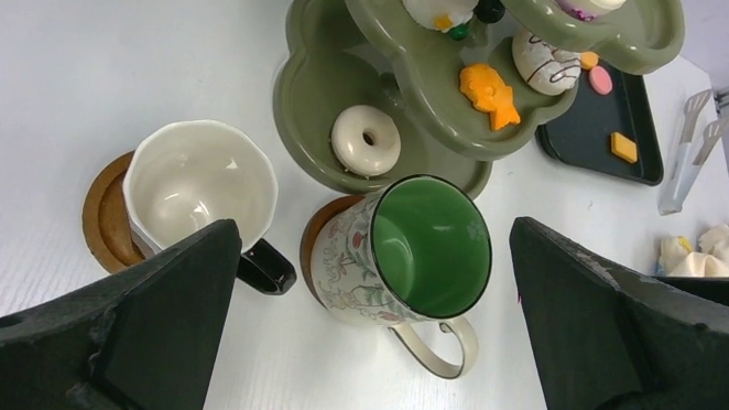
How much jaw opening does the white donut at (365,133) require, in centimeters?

6.7 cm

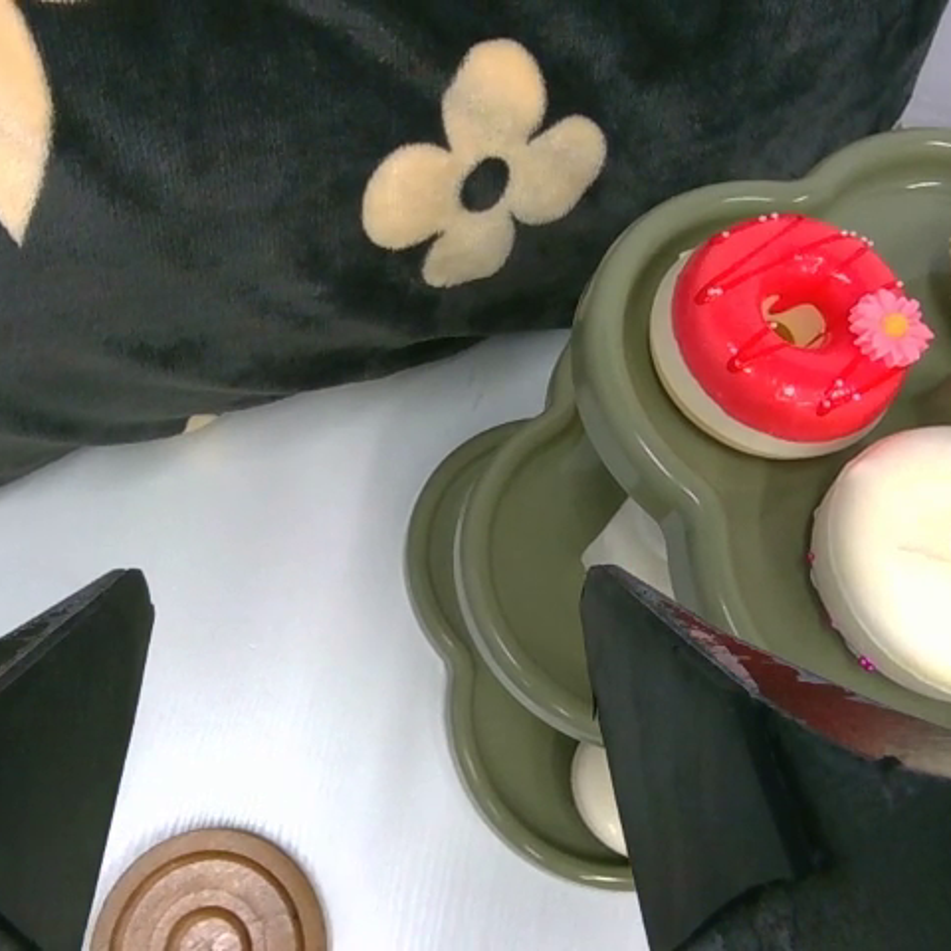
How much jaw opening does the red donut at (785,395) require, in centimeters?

6.5 cm

